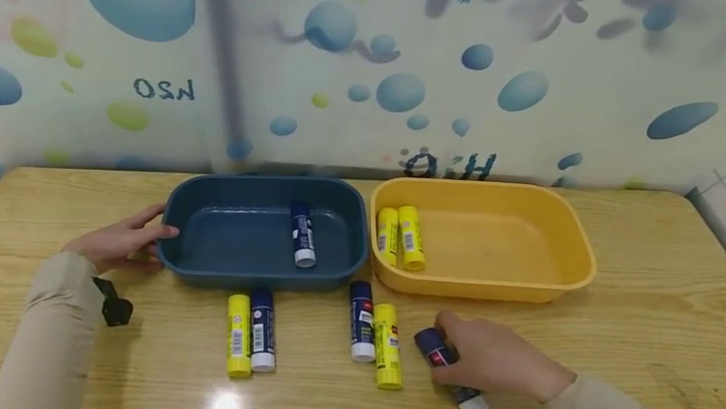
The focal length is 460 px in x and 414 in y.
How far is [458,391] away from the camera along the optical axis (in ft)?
1.588

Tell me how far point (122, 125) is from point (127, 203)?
122 millimetres

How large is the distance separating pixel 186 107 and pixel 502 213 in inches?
17.29

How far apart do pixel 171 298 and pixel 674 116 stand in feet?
2.067

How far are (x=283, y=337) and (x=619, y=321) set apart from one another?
0.384 m

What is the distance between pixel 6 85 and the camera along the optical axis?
0.511 m

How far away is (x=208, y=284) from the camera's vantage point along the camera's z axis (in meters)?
0.544

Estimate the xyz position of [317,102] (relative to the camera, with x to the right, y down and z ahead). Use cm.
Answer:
(-6.1, -14.9, 60.2)

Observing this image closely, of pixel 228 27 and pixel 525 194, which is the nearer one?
pixel 228 27

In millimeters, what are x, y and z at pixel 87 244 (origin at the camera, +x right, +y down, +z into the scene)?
(-291, 48, 446)

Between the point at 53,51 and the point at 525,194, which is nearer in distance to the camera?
the point at 53,51

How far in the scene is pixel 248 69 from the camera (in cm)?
54.2

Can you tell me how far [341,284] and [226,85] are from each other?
1.000ft

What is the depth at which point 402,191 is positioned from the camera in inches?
25.21

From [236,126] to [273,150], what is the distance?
7.0 centimetres

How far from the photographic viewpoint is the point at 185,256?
0.551m

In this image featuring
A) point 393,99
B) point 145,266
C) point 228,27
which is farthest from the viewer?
point 393,99

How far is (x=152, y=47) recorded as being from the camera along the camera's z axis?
19.56 inches

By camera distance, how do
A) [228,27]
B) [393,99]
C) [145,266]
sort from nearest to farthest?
[228,27] < [145,266] < [393,99]

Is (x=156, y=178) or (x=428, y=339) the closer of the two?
(x=428, y=339)

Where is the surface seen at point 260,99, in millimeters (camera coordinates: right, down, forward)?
(-133, -152, 584)

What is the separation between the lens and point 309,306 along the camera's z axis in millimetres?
539

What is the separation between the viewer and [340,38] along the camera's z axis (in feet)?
1.737
